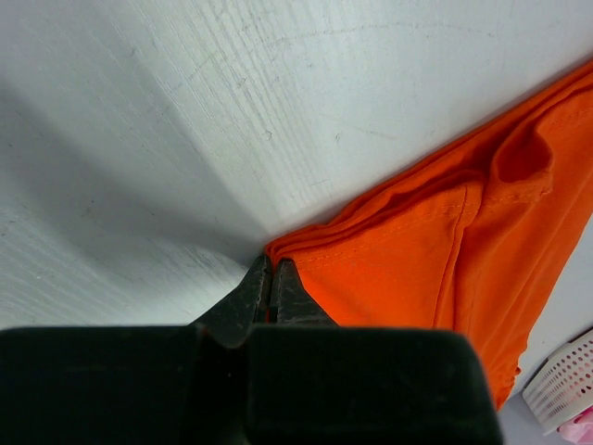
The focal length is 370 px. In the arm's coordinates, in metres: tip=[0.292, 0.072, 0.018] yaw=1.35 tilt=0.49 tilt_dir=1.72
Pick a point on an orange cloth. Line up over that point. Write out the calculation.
Orange cloth: pixel (460, 245)
Spot straight below the gripper: (274, 263)
Gap right in the picture ≈ 0.101 m
Gap up in the picture ≈ -0.022 m, ignoring height (the point only appears above the landing spot because of the viewpoint)
Picture right, in the arm's axes = (cos(yaw), sin(yaw)) = (cos(1.35), sin(1.35)) = (0.219, 0.976)
Picture up, in the arm's axes = (-sin(yaw), cos(yaw)) = (-0.976, 0.219)
Move = gap right × picture right + gap up × picture up = 0.101 × (0.219, 0.976) + (-0.022) × (-0.976, 0.219) = (0.044, 0.094) m
New position = tip + move = (0.292, 0.072) + (0.044, 0.094) = (0.336, 0.166) m
Distance to move = √(0.044² + 0.094²) = 0.104 m
Already lined up (within 0.02 m)? 0.104 ≥ 0.02, so no
